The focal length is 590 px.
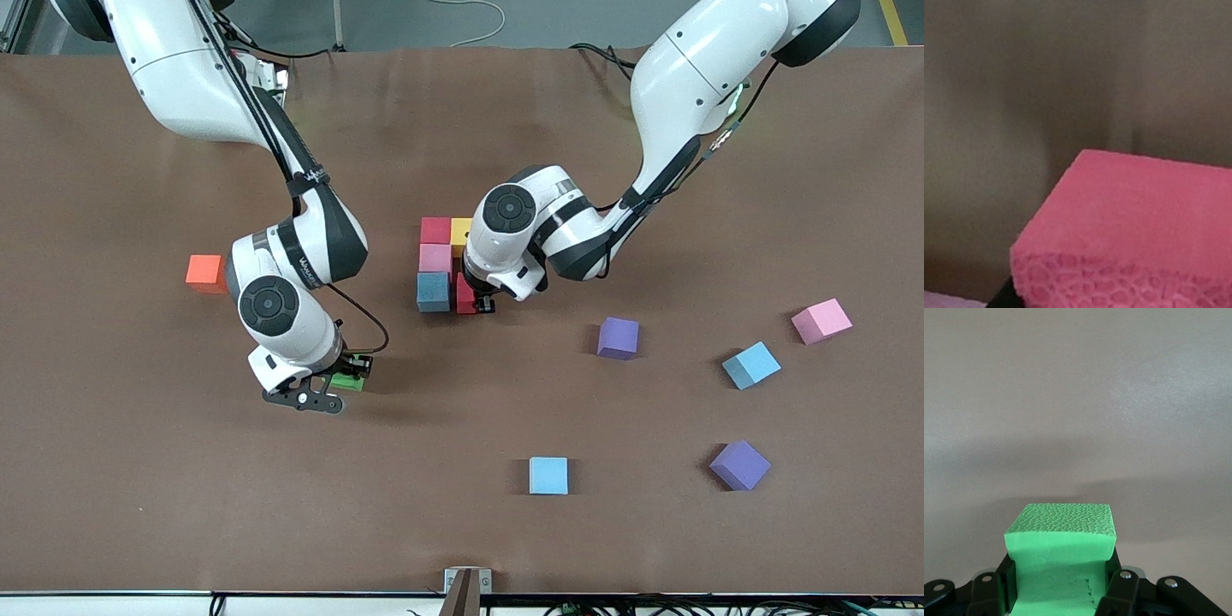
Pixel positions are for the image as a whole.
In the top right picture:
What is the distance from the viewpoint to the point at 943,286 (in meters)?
0.234

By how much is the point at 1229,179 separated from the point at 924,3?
0.363 ft

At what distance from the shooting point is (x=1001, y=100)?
20.0cm

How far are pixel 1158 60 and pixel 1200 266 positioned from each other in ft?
0.245

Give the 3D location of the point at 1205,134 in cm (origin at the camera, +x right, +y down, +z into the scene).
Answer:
(4.1, -0.6, 18.6)

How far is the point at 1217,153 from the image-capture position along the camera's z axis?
0.188m

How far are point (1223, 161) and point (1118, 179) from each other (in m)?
0.042

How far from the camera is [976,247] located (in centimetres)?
22.4

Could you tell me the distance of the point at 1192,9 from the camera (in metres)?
0.173

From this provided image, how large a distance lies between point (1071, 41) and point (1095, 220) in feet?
0.213

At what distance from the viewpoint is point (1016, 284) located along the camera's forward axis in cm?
14.0

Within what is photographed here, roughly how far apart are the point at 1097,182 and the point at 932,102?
7.2cm

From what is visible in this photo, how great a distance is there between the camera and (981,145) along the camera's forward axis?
0.684 ft

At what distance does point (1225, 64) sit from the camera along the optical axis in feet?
0.578

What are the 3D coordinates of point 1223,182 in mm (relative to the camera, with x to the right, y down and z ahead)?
(41, 8, 164)

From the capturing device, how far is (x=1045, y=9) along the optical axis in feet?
0.607

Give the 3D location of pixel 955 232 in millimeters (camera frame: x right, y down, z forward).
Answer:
(-42, 27, 224)
